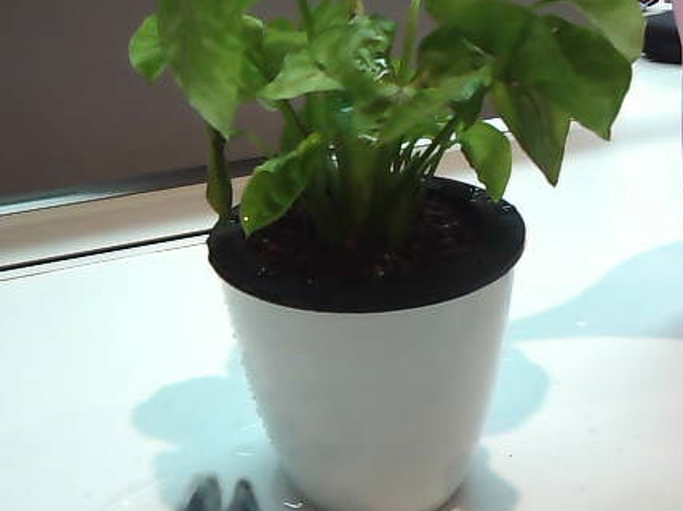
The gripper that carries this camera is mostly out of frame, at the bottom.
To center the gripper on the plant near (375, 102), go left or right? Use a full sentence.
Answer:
The lateral correction needed for the plant is to the right.
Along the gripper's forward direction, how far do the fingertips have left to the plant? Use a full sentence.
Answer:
Along the gripper's pointing direction, the plant lies ahead of the fingertips by 15.9 cm.
